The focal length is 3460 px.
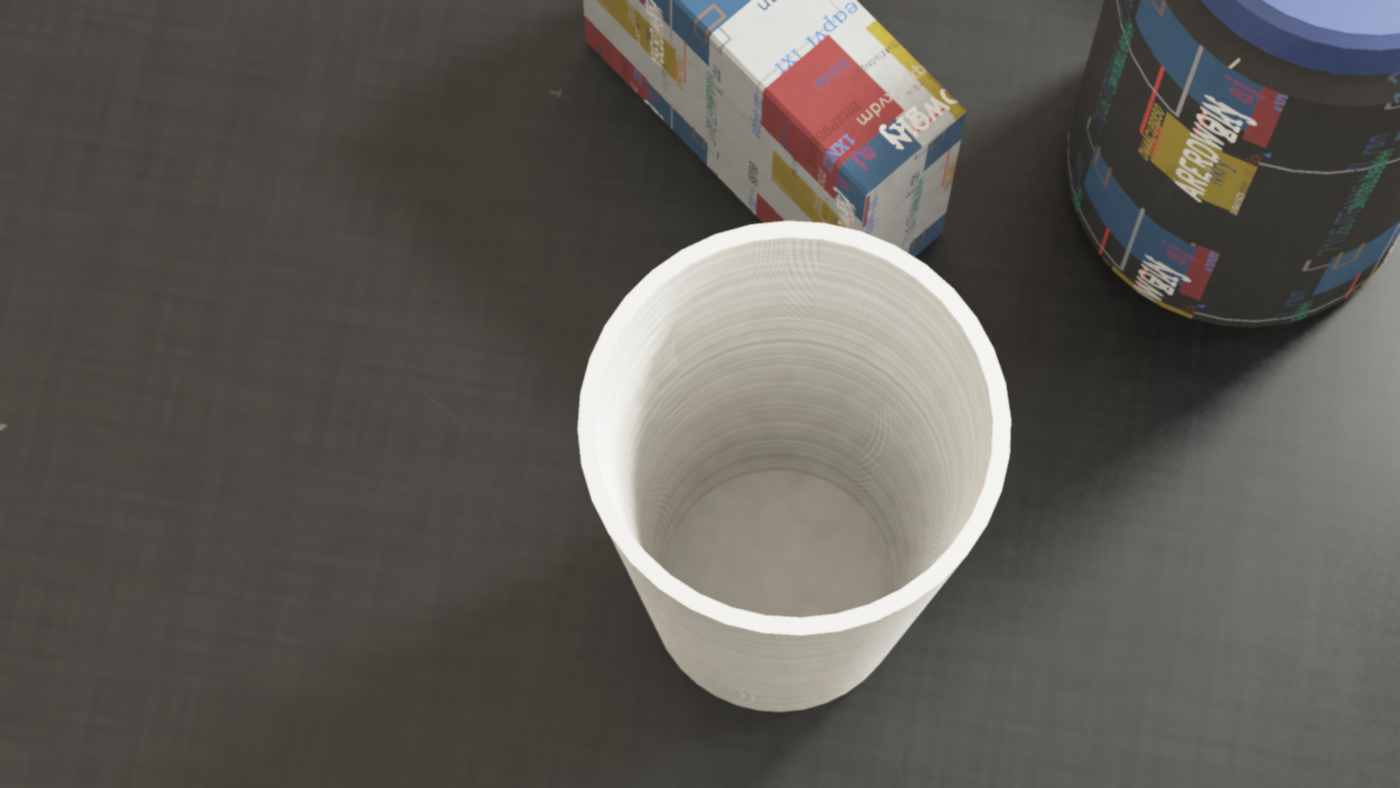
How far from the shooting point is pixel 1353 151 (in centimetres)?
63.1

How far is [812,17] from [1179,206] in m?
0.081

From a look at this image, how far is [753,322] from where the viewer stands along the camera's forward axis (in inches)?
25.54

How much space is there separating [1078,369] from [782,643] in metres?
0.147

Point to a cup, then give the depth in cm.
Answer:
[791, 453], 70.9 cm

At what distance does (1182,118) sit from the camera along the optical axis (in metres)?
0.643

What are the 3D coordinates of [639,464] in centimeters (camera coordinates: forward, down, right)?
(66.1, 1.3, -1.2)

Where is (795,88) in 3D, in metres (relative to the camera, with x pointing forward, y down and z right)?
(0.672, -0.059, 0.019)

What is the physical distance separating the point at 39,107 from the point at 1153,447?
9.80 inches

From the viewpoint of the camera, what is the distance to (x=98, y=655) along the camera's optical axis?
0.710 meters

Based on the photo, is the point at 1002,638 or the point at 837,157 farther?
the point at 1002,638

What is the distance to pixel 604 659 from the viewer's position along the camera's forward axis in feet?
2.329

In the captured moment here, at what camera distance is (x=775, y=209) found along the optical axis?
72.3 cm

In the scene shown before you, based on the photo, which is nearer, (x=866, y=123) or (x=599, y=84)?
(x=866, y=123)

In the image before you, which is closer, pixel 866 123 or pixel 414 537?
pixel 866 123

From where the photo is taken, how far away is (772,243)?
0.619 meters

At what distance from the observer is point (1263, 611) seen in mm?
714
